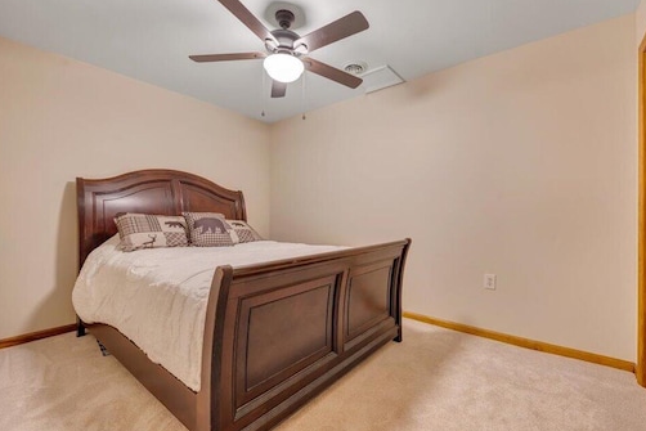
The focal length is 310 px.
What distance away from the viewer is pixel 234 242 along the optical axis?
302 centimetres

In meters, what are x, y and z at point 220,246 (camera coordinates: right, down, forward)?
(-0.92, 0.28, 2.83)

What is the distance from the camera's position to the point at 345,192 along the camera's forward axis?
11.5 ft

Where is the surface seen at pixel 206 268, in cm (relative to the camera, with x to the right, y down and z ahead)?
(-63, 29, 170)

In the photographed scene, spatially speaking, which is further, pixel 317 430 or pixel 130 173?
pixel 130 173

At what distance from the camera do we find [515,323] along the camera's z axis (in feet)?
7.85

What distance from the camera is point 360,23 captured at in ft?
5.14

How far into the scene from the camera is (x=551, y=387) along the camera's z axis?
70.4 inches

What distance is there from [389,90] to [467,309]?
222cm

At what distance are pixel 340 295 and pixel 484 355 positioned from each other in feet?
4.10

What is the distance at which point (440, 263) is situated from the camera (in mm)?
2794

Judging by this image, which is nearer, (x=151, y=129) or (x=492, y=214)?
(x=492, y=214)

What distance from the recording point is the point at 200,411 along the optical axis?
1.20 m

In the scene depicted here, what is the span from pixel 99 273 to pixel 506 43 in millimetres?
3457

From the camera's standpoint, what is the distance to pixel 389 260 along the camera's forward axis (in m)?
2.30

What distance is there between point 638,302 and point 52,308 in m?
4.20

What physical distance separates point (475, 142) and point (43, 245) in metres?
3.68

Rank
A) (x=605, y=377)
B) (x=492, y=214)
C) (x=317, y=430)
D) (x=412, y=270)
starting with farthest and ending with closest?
(x=412, y=270) > (x=492, y=214) > (x=605, y=377) > (x=317, y=430)

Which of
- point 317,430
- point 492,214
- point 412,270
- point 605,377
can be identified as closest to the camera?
point 317,430

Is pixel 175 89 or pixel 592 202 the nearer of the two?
pixel 592 202

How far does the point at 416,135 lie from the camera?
9.66 ft

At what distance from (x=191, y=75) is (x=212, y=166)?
3.46 ft

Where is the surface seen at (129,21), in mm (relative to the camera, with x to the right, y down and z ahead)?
(-1330, -1334, 2187)
